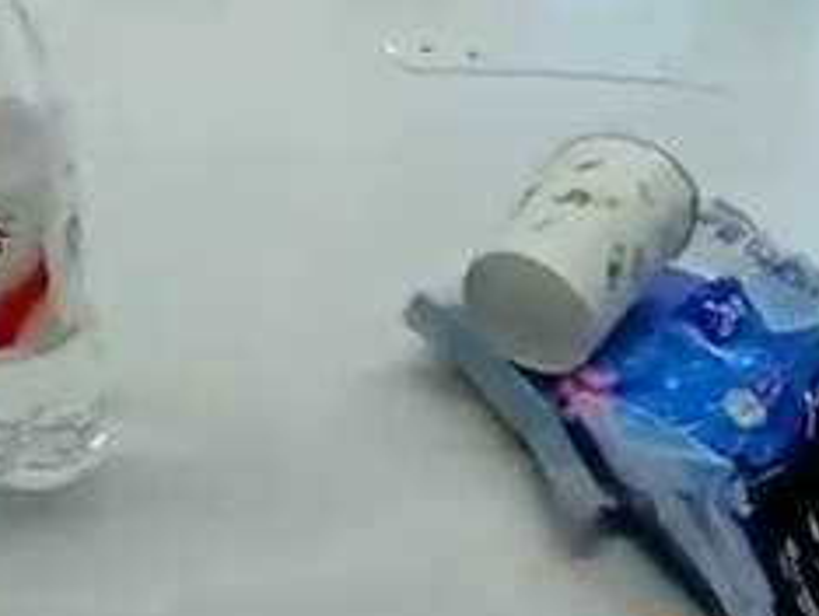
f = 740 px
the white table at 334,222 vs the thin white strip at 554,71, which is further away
thin white strip
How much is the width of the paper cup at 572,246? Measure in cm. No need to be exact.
5
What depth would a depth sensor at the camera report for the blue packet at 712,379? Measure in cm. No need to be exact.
27
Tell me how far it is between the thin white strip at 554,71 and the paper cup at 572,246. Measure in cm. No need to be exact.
35
